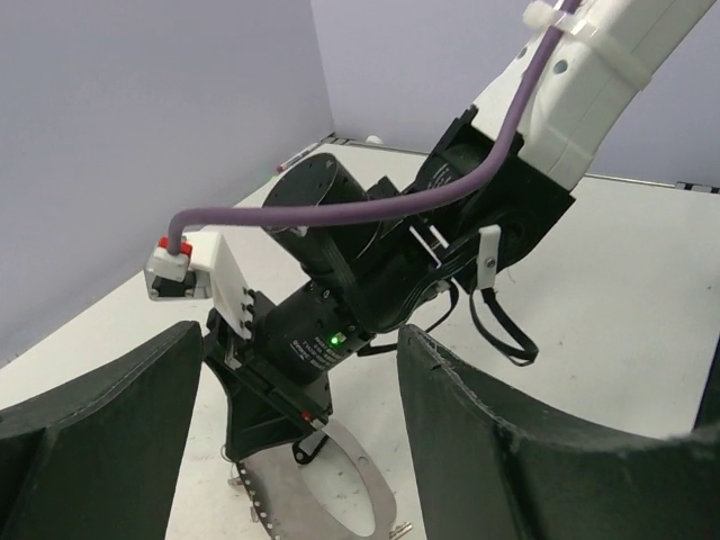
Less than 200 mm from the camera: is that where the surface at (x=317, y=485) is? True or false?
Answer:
False.
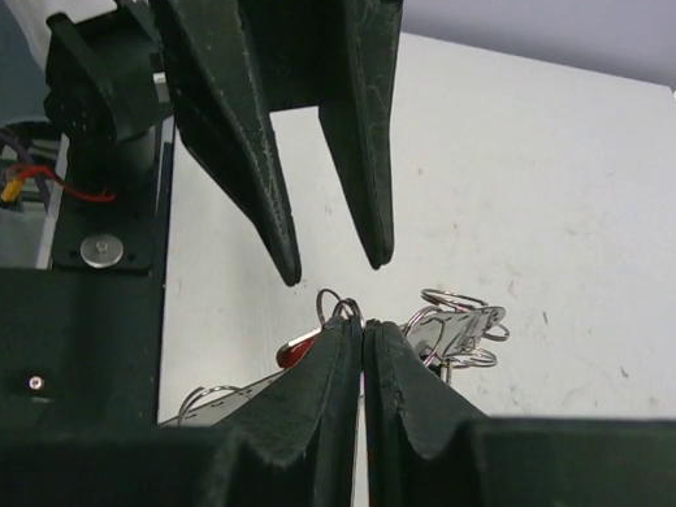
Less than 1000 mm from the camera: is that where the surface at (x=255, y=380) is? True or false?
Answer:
True.
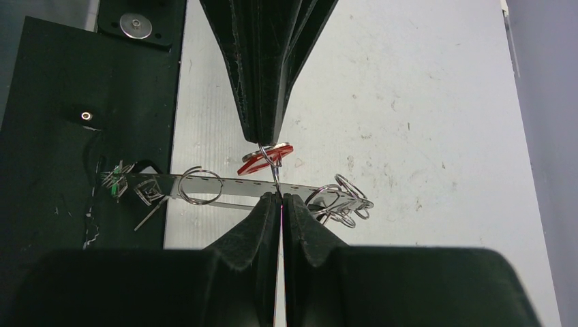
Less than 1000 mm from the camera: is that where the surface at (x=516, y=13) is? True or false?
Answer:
True.
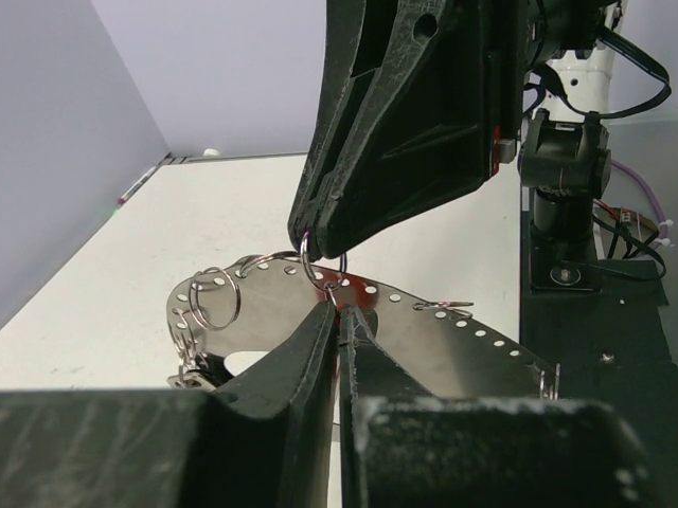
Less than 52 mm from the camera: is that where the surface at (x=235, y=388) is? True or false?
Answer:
False.
